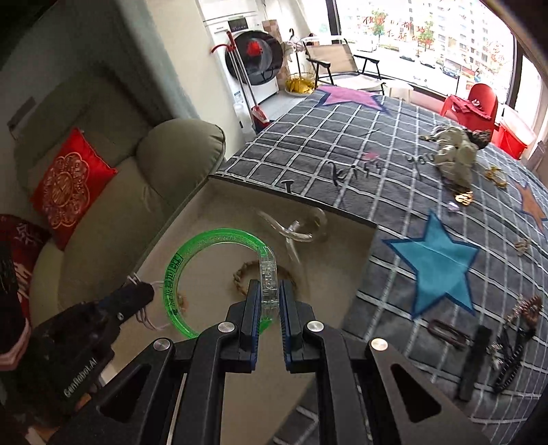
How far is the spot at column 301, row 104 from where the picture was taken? 39 cm
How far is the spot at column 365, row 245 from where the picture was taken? 18 cm
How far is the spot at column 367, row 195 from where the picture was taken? 23 cm
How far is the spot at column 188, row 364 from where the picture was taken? 6 cm
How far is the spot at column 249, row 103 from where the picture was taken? 107 cm
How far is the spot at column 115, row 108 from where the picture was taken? 65 cm
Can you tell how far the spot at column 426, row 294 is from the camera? 16 cm
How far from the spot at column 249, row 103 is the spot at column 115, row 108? 75 cm
